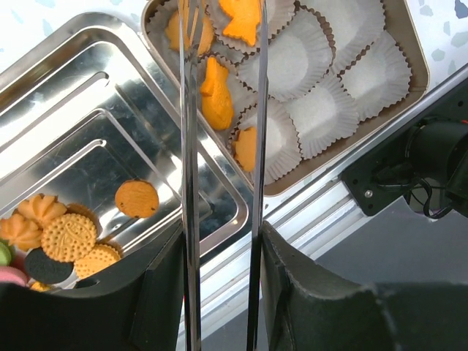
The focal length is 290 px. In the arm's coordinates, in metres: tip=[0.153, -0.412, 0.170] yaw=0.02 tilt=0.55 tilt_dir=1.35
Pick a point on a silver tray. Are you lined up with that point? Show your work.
Silver tray: at (90, 121)
Going straight down, the gripper lands at: (207, 156)
Gap right in the image ≈ -0.109 m
Gap up in the image ≈ 0.037 m
Image right, in the arm's axes = (cos(yaw), sin(yaw)) = (cos(0.02), sin(0.02)) = (1.000, 0.020)
Image up, in the arm's axes = (-sin(yaw), cos(yaw)) = (-0.020, 1.000)
Move = gap right × image right + gap up × image up = -0.109 × (1.000, 0.020) + 0.037 × (-0.020, 1.000) = (-0.110, 0.035) m
Target = tip + move = (0.153, -0.412) + (-0.110, 0.035) = (0.043, -0.377) m
Distance to move = √((-0.110)² + 0.035²) = 0.115 m
Lined up (within 0.02 m)? 0.115 ≥ 0.02, so no
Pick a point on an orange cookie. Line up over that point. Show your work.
Orange cookie: at (137, 200)
Going straight down, the gripper lands at: (207, 156)
Gap right in the image ≈ -0.073 m
Gap up in the image ≈ -0.044 m
Image right, in the arm's axes = (cos(yaw), sin(yaw)) = (cos(0.02), sin(0.02)) = (1.000, 0.020)
Image up, in the arm's axes = (-sin(yaw), cos(yaw)) = (-0.020, 1.000)
Move = gap right × image right + gap up × image up = -0.073 × (1.000, 0.020) + (-0.044) × (-0.020, 1.000) = (-0.072, -0.045) m
Target = tip + move = (0.153, -0.412) + (-0.072, -0.045) = (0.081, -0.457) m
Distance to move = √((-0.072)² + (-0.045)²) = 0.085 m
Already lined up (within 0.02 m)? 0.085 ≥ 0.02, so no
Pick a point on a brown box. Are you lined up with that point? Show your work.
Brown box: at (398, 22)
Going straight down, the gripper lands at: (207, 156)
Gap right in the image ≈ 0.161 m
Gap up in the image ≈ 0.123 m
Image right, in the arm's axes = (cos(yaw), sin(yaw)) = (cos(0.02), sin(0.02)) = (1.000, 0.020)
Image up, in the arm's axes = (-sin(yaw), cos(yaw)) = (-0.020, 1.000)
Move = gap right × image right + gap up × image up = 0.161 × (1.000, 0.020) + 0.123 × (-0.020, 1.000) = (0.159, 0.126) m
Target = tip + move = (0.153, -0.412) + (0.159, 0.126) = (0.312, -0.286) m
Distance to move = √(0.159² + 0.126²) = 0.203 m
Lined up (within 0.02 m)? 0.203 ≥ 0.02, so no
